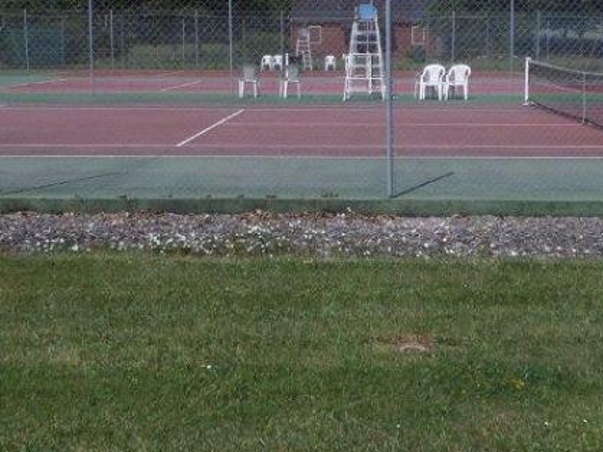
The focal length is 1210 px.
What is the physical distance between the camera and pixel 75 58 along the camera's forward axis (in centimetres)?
2537

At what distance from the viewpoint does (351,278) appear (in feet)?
27.1

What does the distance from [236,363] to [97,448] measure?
1.26m

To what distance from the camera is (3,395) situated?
5903 millimetres

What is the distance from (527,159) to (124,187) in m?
5.22

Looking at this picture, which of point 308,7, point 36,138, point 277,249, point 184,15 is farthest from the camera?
point 308,7

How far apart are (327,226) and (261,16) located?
1515 cm

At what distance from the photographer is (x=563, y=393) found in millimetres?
5775

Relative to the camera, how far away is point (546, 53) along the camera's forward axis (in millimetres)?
25905

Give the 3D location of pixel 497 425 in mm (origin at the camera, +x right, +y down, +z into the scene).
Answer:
(863, 871, 5372)

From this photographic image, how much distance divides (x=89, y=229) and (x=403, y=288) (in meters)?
3.12

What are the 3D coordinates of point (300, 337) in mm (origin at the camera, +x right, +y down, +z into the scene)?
(-4, 613, 6798)

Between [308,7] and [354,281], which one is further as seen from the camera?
[308,7]

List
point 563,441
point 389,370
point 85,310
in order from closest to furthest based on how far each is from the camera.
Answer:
point 563,441
point 389,370
point 85,310

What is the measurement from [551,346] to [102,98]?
20042mm

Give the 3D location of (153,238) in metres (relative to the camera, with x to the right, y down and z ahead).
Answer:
(-1.17, 0.09, 9.67)

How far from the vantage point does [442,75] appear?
2577 cm

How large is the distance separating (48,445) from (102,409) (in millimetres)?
463

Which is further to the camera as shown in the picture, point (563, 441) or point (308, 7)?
point (308, 7)

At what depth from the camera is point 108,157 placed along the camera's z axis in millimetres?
15051

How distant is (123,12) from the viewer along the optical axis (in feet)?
78.1

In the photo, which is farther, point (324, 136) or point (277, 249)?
point (324, 136)

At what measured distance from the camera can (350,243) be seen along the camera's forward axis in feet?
30.9
